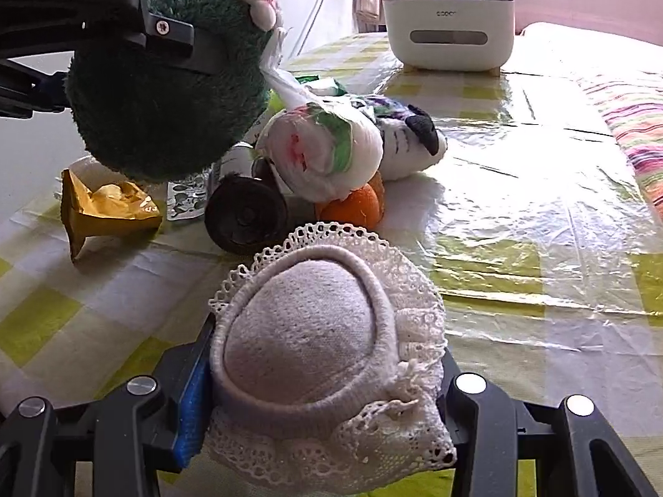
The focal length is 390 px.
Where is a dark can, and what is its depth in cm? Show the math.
Location: (248, 215)
Edges: (204, 218), (276, 185)
Size in pixels = sqrt((276 - 204)^2 + (218 - 185)^2) = 79 px
True size: about 3.8 cm
Distance = focal length * true size / size in pixels = 390 * 3.8 / 79 = 18.8 cm
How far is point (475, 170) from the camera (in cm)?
26.0
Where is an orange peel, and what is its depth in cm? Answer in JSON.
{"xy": [358, 206], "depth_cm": 20.1}
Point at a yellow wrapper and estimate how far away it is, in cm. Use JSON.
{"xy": [111, 206], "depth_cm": 22.7}
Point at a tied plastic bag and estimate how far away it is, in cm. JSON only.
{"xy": [323, 147], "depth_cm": 16.4}
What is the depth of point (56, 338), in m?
0.17
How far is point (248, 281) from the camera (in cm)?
9.8
